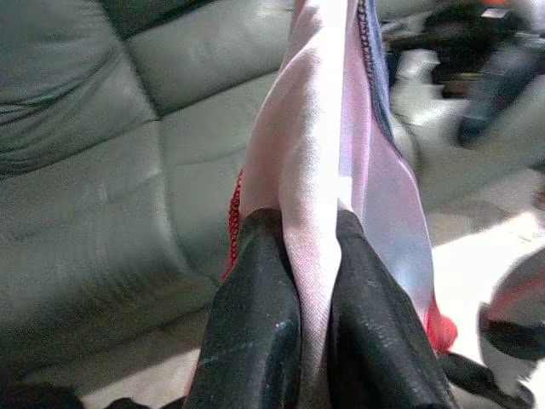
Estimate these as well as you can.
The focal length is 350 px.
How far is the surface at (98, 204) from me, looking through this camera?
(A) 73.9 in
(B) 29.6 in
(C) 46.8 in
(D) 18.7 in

B

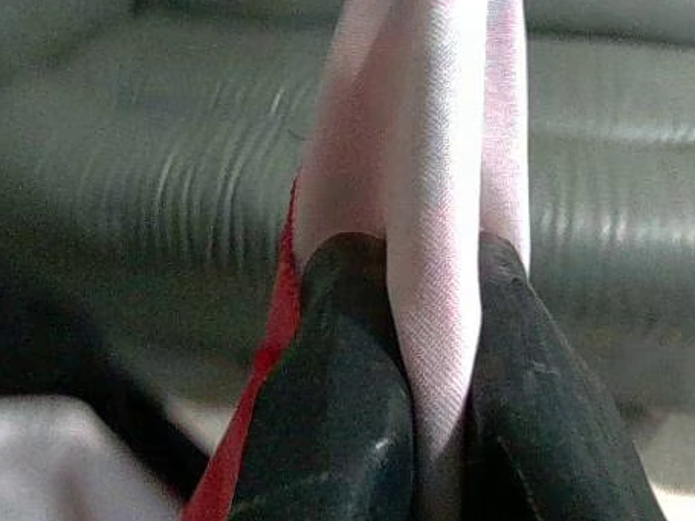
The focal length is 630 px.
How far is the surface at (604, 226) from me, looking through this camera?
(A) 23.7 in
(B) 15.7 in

A

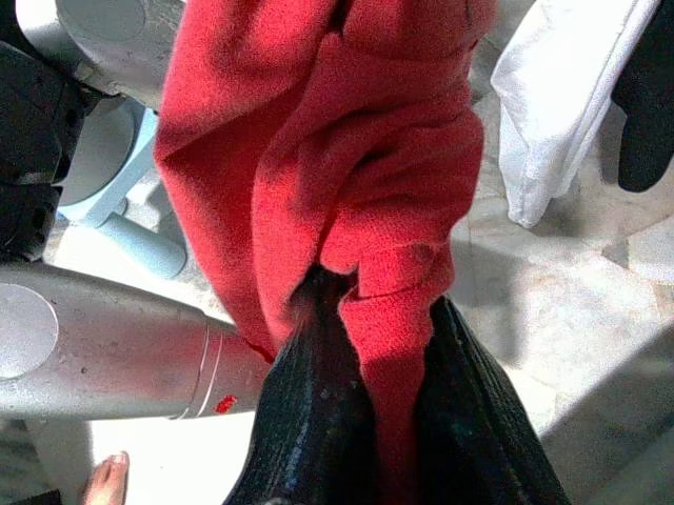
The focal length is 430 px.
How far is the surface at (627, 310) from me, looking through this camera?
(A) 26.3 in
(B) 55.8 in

A

